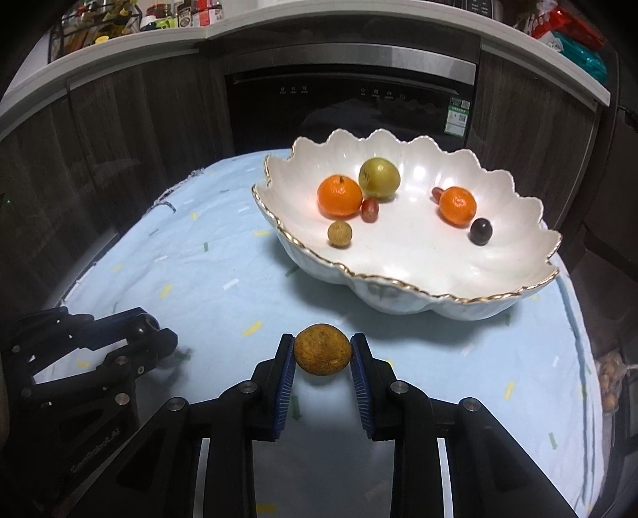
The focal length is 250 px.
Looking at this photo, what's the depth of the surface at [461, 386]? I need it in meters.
Estimated at 0.132 meters.
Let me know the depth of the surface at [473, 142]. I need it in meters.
About 0.395 meters.
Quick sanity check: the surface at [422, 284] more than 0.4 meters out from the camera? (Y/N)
N.
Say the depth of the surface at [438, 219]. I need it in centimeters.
The camera is 24.8 centimeters from the surface at [438, 219].
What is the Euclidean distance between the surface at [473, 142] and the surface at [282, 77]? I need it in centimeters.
About 44.3 centimeters.
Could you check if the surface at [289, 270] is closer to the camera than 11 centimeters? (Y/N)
N.
